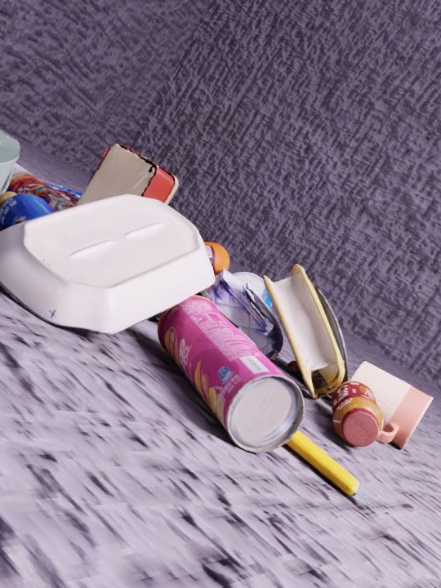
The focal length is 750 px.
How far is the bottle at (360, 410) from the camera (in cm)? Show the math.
Edge pixels: (356, 381), (356, 447)
True span across the view ≈ 7.9 cm
Span in pixels = 447 − 381 = 66 px
Depth = focal length × true span ÷ span in pixels = 750 × 7.9 ÷ 66 = 89.8 cm
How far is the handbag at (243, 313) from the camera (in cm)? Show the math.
Edge pixels: (216, 276), (283, 341)
True span across the view ≈ 13.9 cm
Span in pixels = √((283 − 216)² + (341 − 276)²) = 93 px
Depth = focal length × true span ÷ span in pixels = 750 × 13.9 ÷ 93 = 112.1 cm
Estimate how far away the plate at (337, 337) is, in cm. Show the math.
Edge pixels: (318, 288), (344, 382)
True span across the view ≈ 14.4 cm
Span in pixels = √((344 − 318)² + (382 − 288)²) = 98 px
Depth = focal length × true span ÷ span in pixels = 750 × 14.4 ÷ 98 = 110.2 cm
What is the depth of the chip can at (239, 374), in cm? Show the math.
Edge pixels: (182, 301), (287, 441)
True span across the view ≈ 16.3 cm
Span in pixels = √((287 − 182)² + (441 − 301)²) = 175 px
Depth = focal length × true span ÷ span in pixels = 750 × 16.3 ÷ 175 = 69.9 cm
